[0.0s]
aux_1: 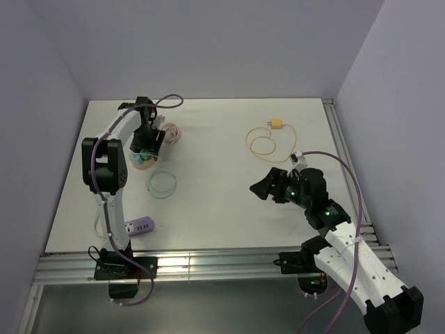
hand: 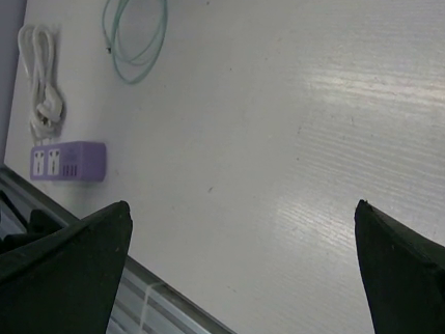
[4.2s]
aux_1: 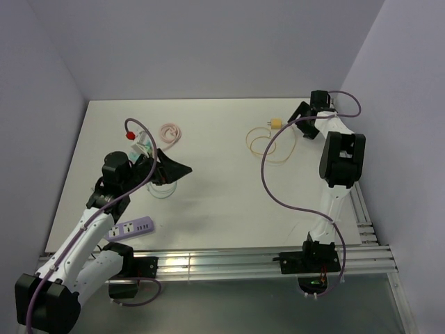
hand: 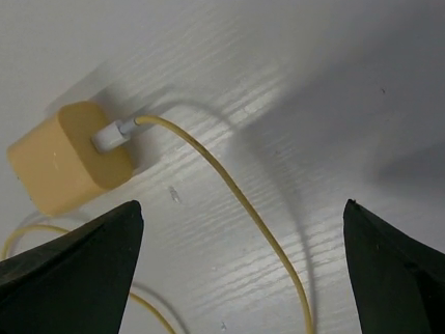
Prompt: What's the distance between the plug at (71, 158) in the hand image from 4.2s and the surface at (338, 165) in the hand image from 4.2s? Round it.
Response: 11 cm

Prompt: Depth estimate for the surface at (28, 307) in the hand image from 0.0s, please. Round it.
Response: 9 cm

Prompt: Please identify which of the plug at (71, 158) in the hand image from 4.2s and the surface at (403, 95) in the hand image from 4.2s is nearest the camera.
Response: The surface at (403, 95) in the hand image from 4.2s

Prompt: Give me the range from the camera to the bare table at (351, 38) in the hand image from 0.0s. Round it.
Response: 28 cm

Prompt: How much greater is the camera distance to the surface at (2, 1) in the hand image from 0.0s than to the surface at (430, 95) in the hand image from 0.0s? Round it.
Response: 49 cm

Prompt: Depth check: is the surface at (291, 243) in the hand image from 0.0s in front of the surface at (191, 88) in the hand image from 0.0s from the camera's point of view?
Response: Yes

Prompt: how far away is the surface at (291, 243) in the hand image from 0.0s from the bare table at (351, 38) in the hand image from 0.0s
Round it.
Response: 16 cm

